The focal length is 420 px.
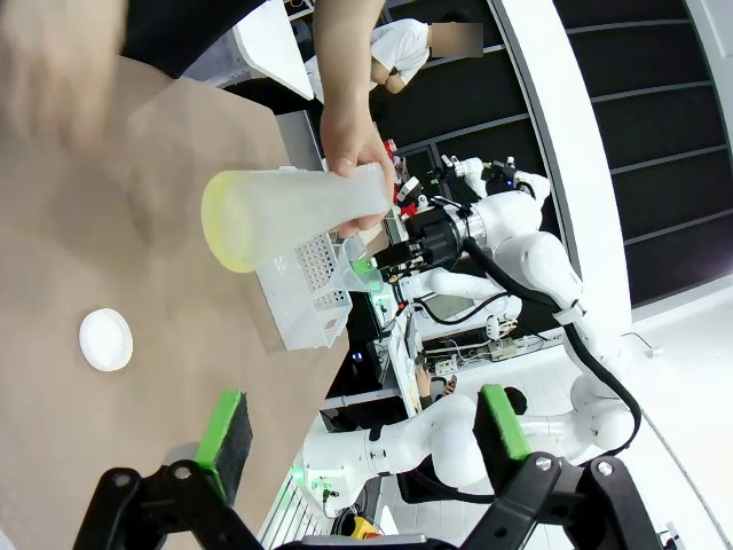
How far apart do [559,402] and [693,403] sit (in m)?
1.37

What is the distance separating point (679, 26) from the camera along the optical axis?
3.10 m

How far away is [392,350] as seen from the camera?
1.93m

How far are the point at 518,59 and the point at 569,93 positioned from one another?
0.66 meters

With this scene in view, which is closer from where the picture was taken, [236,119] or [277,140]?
[236,119]

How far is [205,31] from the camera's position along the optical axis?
43.6cm

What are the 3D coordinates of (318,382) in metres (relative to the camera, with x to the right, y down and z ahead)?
(-0.084, 0.183, 0.749)

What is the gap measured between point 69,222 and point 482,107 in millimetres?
4487

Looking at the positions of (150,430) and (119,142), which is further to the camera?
(119,142)

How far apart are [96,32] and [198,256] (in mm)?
308

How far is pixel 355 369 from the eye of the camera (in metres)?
2.86

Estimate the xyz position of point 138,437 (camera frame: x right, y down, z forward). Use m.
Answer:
(-0.198, 0.135, 0.308)

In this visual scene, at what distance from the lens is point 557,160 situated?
3919 mm

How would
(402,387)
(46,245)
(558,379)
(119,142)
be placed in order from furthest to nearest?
(558,379) → (402,387) → (119,142) → (46,245)

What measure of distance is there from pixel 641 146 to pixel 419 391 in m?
3.75

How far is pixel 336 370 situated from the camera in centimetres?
85.6

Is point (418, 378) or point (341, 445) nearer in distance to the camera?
point (341, 445)

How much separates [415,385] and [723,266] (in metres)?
4.85

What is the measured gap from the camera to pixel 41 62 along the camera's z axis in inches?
10.26

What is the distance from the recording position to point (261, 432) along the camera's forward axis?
20.14 inches

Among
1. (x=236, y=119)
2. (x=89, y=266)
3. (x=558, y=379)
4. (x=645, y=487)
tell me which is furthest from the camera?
(x=558, y=379)

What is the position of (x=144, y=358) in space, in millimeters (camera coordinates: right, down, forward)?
(-207, 71, 349)

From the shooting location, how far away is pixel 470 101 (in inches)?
160.98
